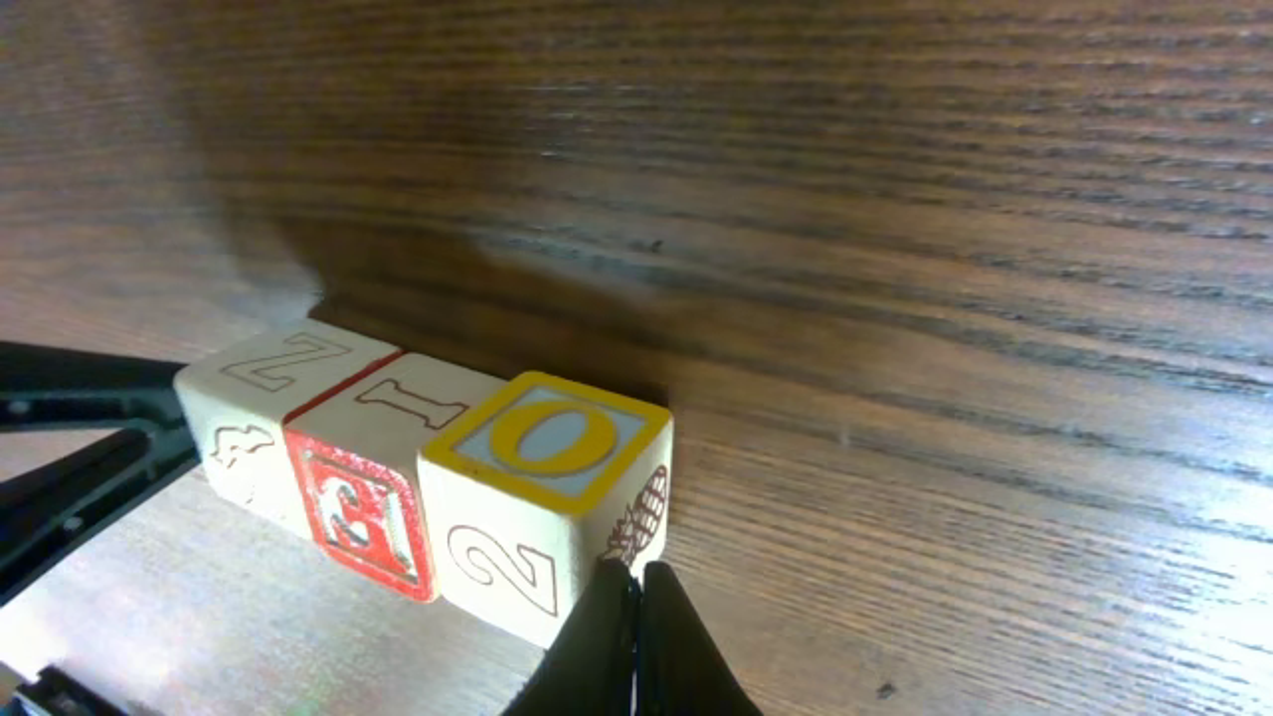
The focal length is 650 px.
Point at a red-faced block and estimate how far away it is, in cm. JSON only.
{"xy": [355, 440], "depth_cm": 10.5}
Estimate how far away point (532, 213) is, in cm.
10.6
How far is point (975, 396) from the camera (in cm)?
8.7
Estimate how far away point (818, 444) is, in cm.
10.0
